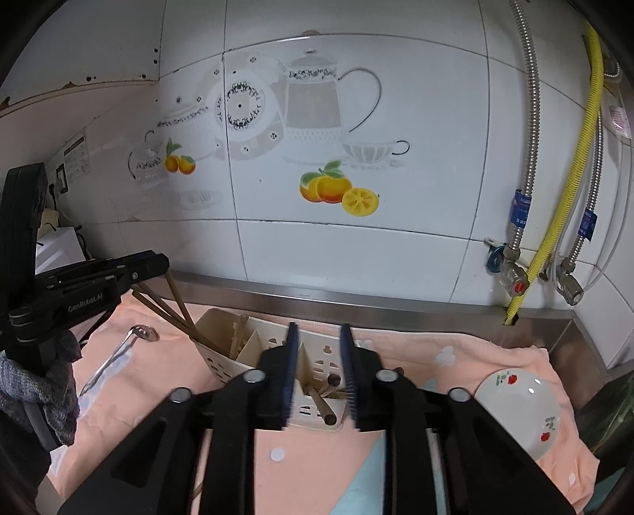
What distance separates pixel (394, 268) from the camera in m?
0.330
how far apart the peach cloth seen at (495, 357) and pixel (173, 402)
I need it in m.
0.439
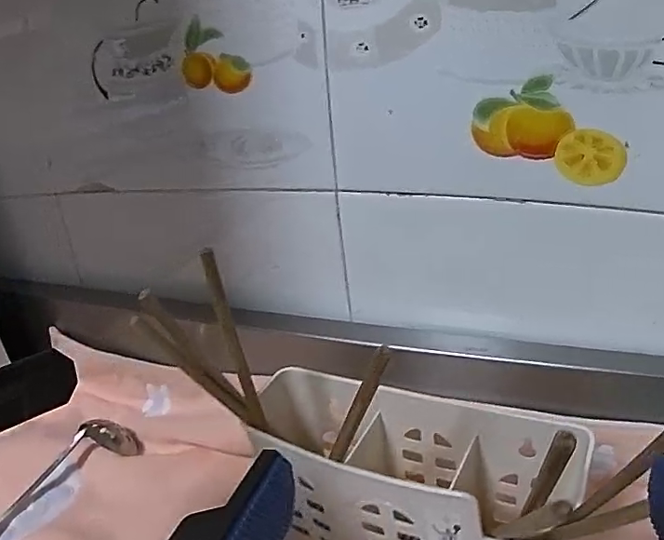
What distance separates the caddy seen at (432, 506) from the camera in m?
0.263
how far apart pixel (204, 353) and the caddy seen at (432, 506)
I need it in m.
0.300
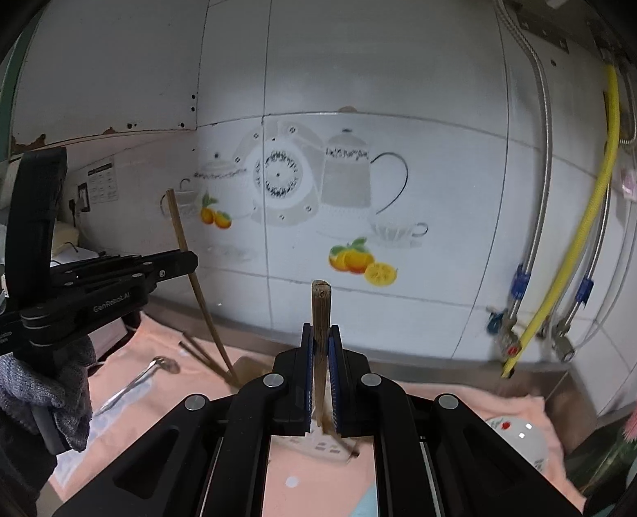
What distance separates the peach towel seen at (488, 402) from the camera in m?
0.326
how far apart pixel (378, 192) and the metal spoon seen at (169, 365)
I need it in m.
0.521
